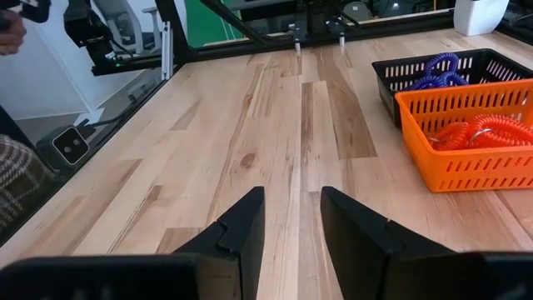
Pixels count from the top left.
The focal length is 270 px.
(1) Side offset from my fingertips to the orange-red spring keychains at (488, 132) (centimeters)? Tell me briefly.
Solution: For the orange-red spring keychains at (488, 132): 19 centimetres right.
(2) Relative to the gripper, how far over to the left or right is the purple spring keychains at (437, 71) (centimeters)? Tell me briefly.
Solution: Should be 22 centimetres right.
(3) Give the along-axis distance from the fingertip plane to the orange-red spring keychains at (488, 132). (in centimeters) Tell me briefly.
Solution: Still 14 centimetres.
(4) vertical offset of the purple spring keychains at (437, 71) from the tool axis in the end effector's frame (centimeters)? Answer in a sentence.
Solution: You need 3 centimetres up.
